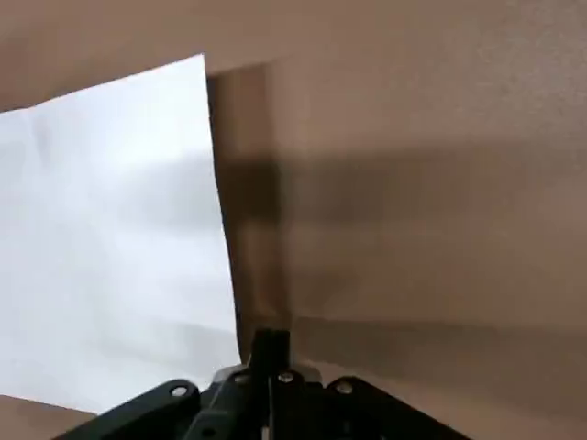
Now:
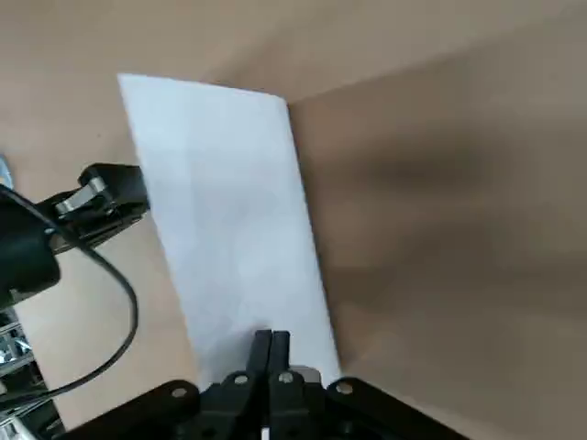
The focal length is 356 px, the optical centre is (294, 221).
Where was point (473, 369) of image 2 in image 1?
hidden
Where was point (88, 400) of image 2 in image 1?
out of view
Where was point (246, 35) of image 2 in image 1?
out of view
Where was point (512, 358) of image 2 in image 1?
hidden
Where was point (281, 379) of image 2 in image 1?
on the gripper
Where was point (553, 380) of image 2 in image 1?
hidden
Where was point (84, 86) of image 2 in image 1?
out of view
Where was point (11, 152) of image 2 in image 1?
out of view
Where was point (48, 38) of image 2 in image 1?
out of view
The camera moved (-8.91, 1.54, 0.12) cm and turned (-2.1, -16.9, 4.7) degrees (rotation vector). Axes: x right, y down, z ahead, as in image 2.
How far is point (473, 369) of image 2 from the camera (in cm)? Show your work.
In image 1: hidden, so can't triangulate
Depth by eye ≈ 21.3 cm
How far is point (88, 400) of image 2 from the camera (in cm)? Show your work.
In image 1: out of view, so can't triangulate
Depth by eye ≈ 68.2 cm
